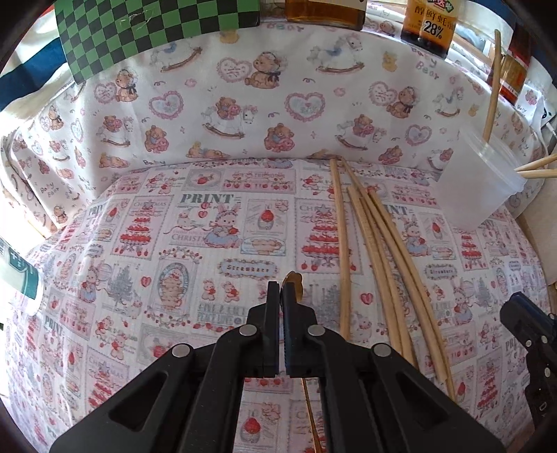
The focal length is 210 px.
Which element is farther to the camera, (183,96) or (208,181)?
(208,181)

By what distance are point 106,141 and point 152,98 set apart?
0.088 meters

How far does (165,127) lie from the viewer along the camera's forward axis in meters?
0.179

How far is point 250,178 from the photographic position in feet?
0.691

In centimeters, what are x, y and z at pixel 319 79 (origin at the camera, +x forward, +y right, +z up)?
(14.6, 3.6, 13.1)

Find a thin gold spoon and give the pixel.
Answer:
[294, 279]

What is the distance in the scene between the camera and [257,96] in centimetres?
16.2

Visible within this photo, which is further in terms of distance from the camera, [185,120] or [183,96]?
[185,120]

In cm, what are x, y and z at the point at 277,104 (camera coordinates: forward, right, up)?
(17.0, 0.1, 11.7)

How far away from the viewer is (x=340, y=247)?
0.541 ft

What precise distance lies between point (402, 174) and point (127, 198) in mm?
328

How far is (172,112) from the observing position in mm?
165

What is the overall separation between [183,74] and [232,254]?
0.535 feet

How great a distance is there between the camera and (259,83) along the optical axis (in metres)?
0.151

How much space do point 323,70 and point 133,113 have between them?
0.186 meters

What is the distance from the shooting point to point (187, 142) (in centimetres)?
19.6

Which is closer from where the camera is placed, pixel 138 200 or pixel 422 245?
pixel 422 245

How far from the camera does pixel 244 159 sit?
0.219m
